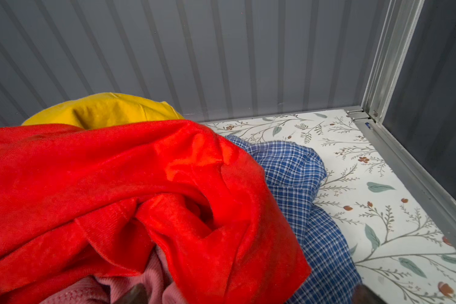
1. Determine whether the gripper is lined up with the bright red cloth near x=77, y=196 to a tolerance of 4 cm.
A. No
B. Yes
A
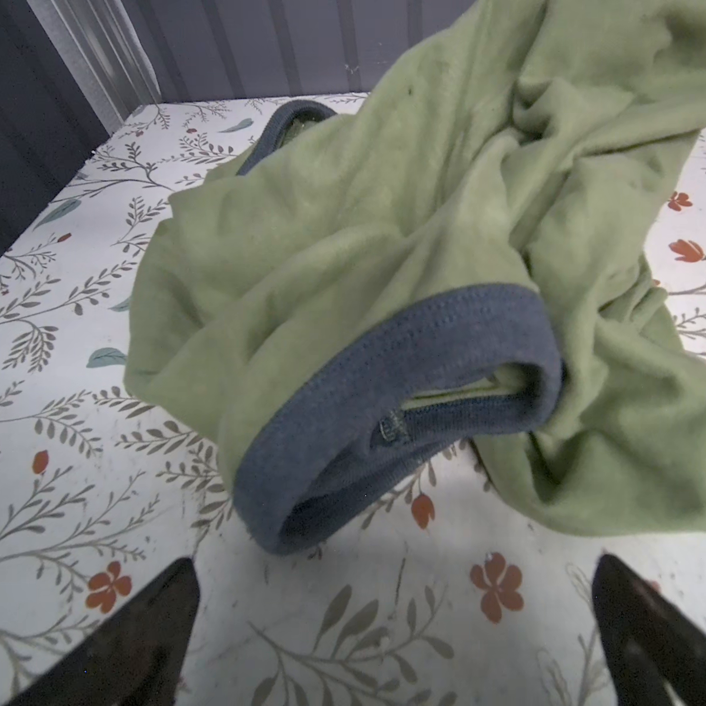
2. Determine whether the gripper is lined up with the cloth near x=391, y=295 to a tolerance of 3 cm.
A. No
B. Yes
A
